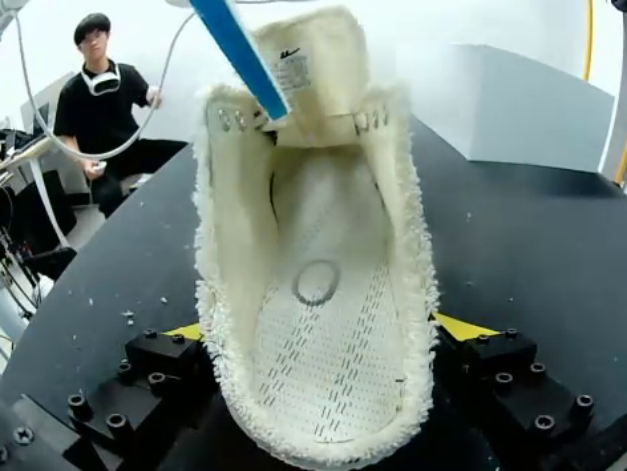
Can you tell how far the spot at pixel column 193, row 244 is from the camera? 18.4 centimeters
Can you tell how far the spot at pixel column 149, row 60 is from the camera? 121.7 centimeters
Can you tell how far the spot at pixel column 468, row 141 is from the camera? 28.4 centimeters
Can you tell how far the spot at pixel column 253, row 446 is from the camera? 8.4 centimeters
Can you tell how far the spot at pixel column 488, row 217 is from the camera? 19.4 centimeters
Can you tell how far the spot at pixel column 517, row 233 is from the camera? 17.5 centimeters
